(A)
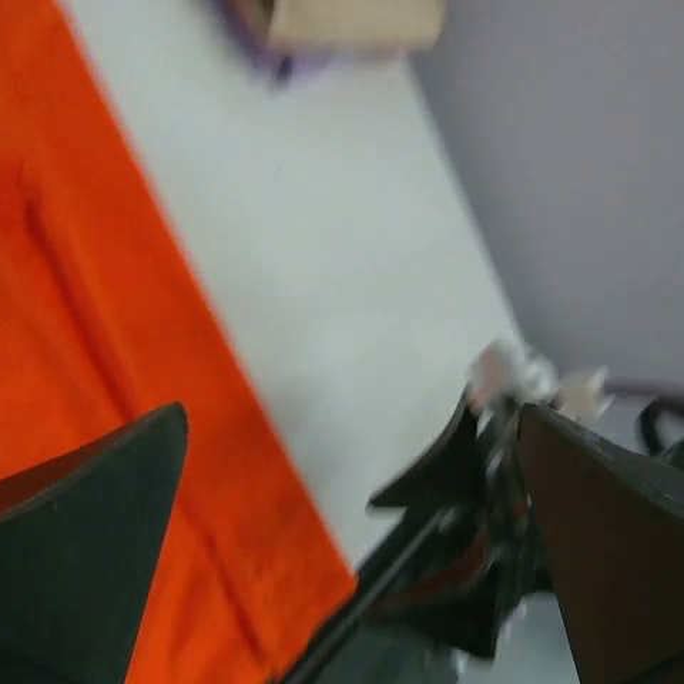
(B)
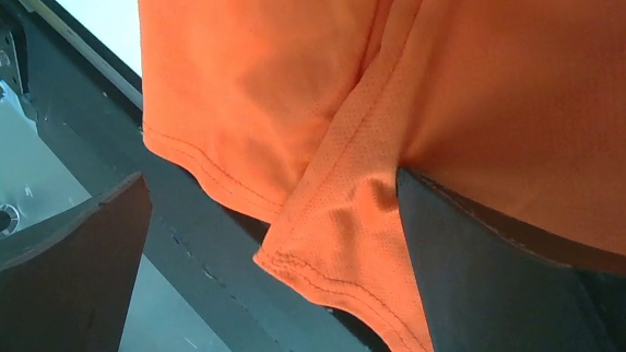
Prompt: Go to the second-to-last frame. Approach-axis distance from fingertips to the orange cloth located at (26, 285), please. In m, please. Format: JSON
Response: {"result_m": 0.164}

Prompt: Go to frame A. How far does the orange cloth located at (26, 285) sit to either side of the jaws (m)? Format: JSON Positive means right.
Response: {"right_m": -0.196}

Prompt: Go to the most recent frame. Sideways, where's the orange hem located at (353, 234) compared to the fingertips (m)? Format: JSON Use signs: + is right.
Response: {"right_m": 0.029}

